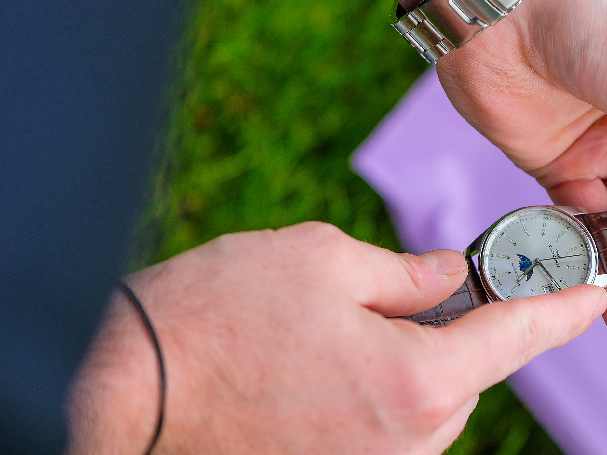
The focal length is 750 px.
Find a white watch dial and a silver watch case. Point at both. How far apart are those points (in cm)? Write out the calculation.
White watch dial: pixel (535, 254), depth ≈ 25.6 cm
Silver watch case: pixel (573, 221), depth ≈ 25.4 cm
Difference in the image plane ≈ 1.7 cm
Depth difference = 25.6 − 25.4 = 0.2 cm
Total distance = √(difference in the image plane² + depth difference²) = √(1.7² + 0.2²) = 1.7 cm
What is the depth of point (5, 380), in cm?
15.7
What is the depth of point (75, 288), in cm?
16.2
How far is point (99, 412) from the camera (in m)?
0.180
